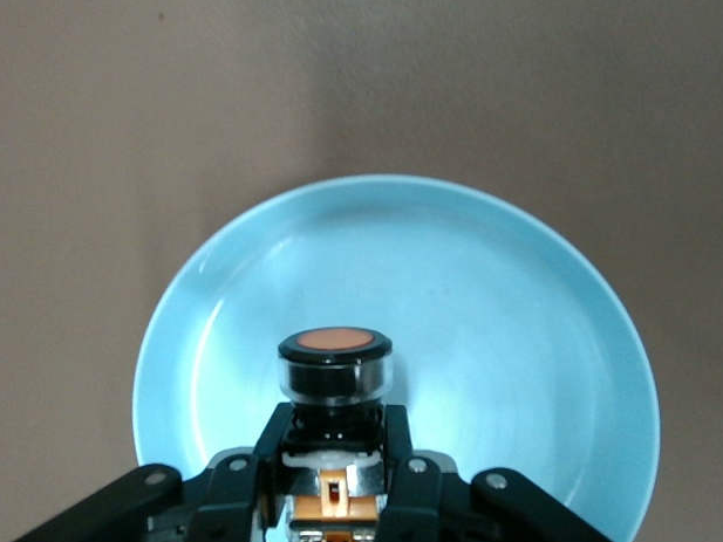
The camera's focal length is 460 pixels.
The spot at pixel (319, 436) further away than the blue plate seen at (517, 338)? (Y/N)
N.
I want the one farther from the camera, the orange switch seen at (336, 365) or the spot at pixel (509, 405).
The spot at pixel (509, 405), by depth.
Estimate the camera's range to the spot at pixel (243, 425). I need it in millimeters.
Somewhere near 180 mm.
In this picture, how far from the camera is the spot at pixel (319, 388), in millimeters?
Approximately 126 mm.
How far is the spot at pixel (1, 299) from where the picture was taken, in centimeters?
The camera is 19.2 cm from the spot at pixel (1, 299).
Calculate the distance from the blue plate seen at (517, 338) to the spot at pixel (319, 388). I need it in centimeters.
About 7.9 cm.
